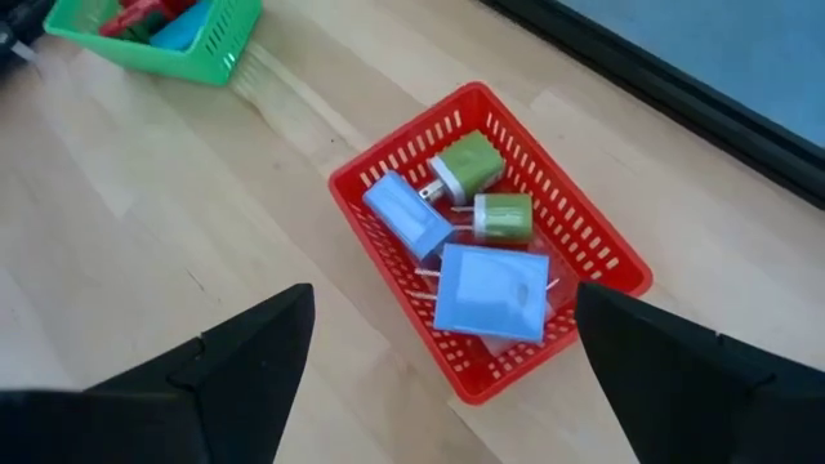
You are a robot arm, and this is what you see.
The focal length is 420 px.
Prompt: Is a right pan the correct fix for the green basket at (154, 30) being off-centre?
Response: no

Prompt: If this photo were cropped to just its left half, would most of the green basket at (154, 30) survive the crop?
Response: yes

